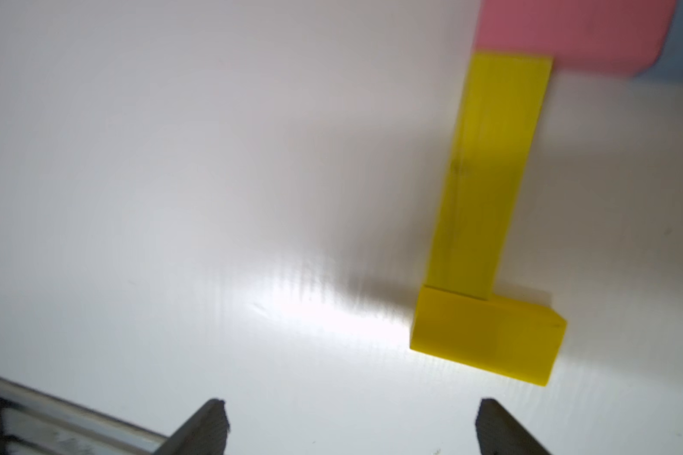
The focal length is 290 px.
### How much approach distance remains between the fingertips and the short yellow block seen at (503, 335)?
approximately 34 millimetres

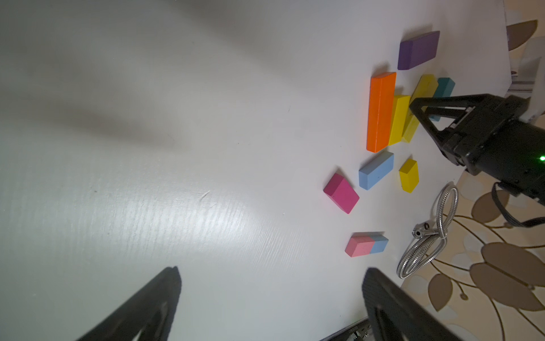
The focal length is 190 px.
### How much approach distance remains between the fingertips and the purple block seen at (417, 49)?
approximately 203 millimetres

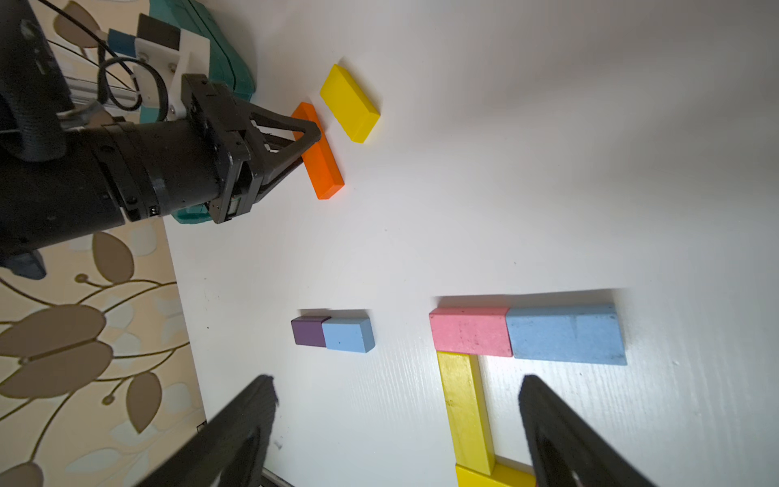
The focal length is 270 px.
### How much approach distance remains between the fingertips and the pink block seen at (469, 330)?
approximately 88 millimetres

